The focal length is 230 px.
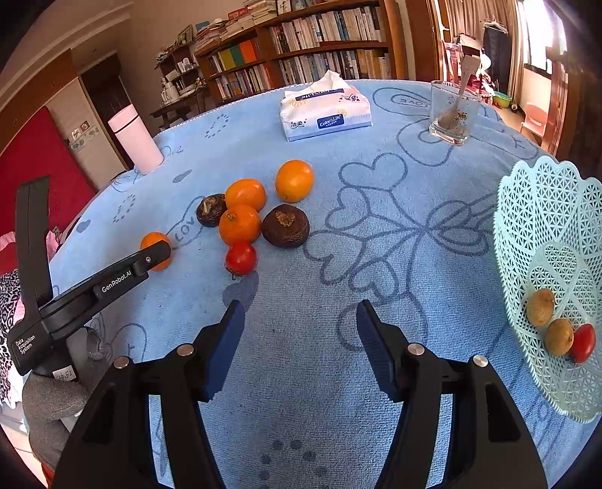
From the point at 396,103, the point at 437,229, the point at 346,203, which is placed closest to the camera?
the point at 437,229

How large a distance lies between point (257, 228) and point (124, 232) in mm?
242

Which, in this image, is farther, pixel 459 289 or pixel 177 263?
pixel 177 263

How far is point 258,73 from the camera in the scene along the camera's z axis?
1.31 meters

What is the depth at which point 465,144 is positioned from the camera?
0.22 m

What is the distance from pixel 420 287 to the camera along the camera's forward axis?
0.14 m

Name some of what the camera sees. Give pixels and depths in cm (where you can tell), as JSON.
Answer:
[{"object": "spoon", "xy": [453, 113], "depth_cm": 20.5}, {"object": "pale green lattice basket", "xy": [527, 233]}, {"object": "red tomato", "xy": [582, 342]}, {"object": "tissue pack", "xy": [326, 113], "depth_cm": 27.3}]

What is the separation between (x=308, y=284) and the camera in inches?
6.65

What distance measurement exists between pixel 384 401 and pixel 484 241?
148mm

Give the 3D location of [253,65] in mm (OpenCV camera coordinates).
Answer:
(-321, -1302, 1268)

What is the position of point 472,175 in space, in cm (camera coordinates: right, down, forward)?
(18.8, -7.7, 19.0)

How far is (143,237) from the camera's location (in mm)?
261

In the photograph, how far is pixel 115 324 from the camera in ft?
0.61

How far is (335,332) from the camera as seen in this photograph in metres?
0.14

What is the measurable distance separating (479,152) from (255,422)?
35.8 centimetres

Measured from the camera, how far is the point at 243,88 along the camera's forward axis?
1489 mm

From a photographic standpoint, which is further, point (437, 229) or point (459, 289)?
point (437, 229)

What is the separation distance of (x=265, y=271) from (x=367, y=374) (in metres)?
0.11
